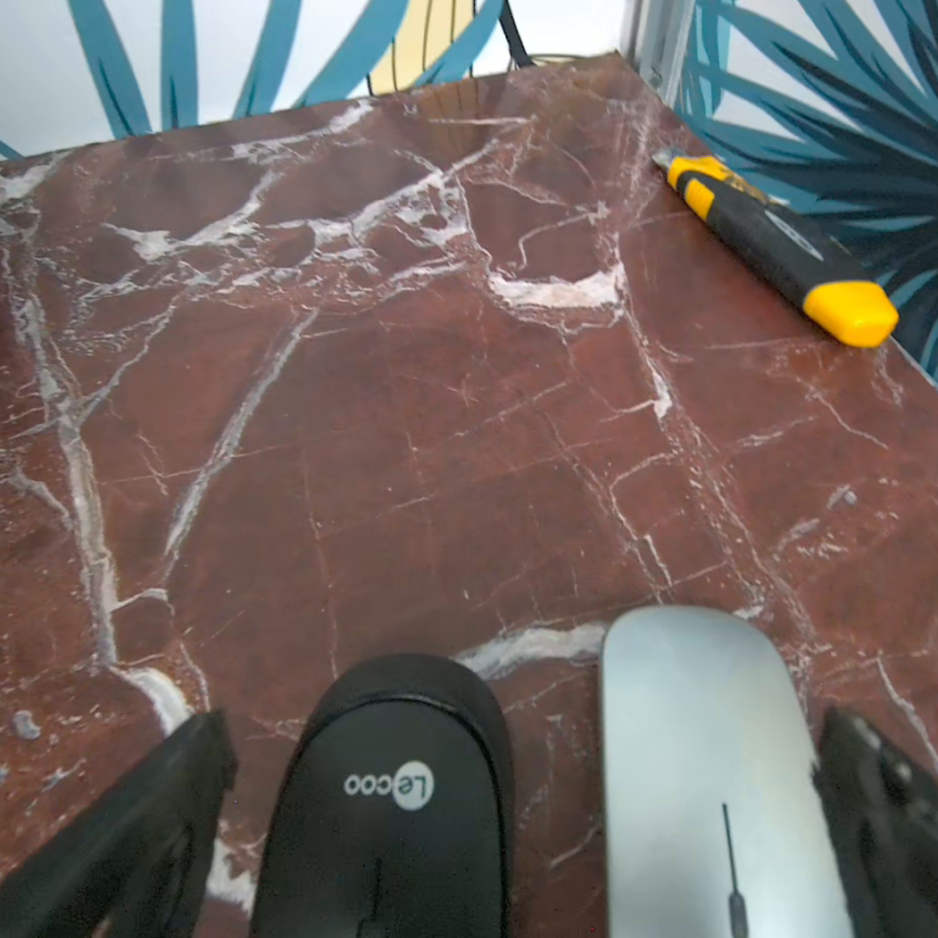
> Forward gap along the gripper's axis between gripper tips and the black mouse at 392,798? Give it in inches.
1.0 in
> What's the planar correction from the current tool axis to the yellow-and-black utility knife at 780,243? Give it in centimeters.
11.9 cm right; 2.3 cm up
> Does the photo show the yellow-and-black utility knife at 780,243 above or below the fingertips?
above
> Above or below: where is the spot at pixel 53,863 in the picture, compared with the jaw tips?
below
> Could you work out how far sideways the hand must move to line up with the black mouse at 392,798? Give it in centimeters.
3.1 cm left
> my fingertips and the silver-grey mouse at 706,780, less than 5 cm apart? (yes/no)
no
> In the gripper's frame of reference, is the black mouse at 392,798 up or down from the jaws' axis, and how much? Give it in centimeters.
5.4 cm down
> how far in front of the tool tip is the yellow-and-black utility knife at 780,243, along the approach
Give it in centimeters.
21.7 cm
